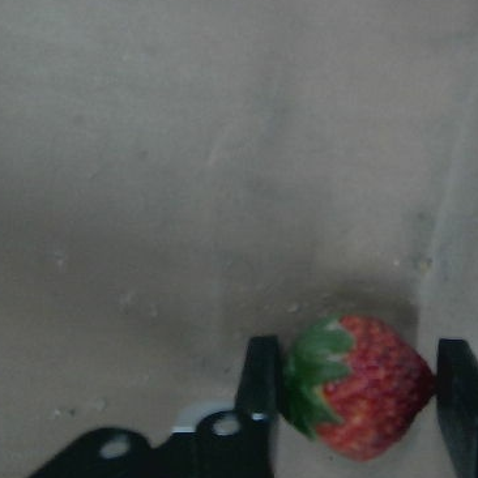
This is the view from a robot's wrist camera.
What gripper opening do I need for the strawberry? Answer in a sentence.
The width of the strawberry is 32 millimeters.
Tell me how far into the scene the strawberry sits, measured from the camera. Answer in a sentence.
Along the camera's viewing axis, the strawberry is 134 millimeters out.
